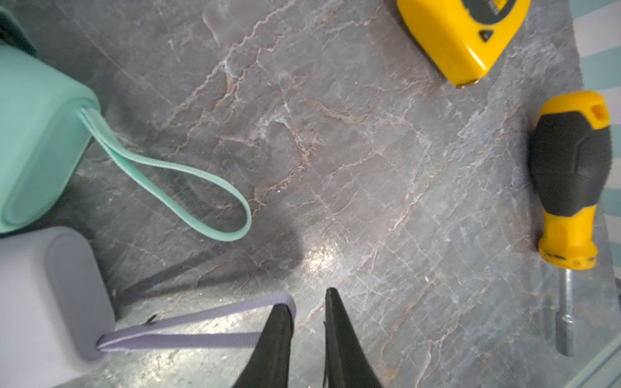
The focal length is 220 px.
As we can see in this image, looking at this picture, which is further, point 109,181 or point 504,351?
point 504,351

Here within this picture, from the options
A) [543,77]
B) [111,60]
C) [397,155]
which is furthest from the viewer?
[543,77]

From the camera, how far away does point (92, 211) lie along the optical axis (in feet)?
0.31

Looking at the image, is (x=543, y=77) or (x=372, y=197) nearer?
(x=372, y=197)

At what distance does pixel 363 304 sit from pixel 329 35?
142 millimetres

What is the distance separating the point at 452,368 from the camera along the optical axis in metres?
0.15

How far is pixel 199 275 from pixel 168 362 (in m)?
0.04

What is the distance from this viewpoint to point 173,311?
0.11 meters

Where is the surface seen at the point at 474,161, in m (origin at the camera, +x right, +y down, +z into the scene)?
(0.110, -0.016, 0.141)

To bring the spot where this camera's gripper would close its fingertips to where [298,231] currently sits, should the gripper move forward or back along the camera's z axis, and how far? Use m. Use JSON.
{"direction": "forward", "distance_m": 0.023}

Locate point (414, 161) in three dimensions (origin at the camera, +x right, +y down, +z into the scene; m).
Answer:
(0.065, -0.015, 0.131)

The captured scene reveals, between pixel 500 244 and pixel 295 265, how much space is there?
14.8 cm

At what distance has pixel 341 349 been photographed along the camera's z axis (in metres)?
0.07

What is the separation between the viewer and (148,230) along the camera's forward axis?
10.0 cm

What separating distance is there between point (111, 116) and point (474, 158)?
0.653ft

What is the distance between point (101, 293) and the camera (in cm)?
9.3

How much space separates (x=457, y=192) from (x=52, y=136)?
0.20 metres

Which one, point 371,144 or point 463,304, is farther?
point 463,304

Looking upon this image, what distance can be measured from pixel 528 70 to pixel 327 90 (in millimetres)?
143

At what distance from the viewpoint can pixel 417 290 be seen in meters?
0.14

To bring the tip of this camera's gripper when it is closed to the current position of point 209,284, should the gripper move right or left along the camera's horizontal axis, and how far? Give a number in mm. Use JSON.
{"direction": "left", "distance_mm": 49}

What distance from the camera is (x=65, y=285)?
80 mm

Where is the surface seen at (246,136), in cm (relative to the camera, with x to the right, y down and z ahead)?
(-2.9, -2.4, 10.7)

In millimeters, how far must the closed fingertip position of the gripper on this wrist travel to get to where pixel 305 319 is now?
34

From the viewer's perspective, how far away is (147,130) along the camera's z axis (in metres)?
0.10

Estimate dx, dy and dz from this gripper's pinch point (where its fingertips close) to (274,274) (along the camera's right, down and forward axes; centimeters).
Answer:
(-1.7, -0.8, 2.2)

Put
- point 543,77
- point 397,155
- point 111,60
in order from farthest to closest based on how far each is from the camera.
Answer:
point 543,77, point 397,155, point 111,60
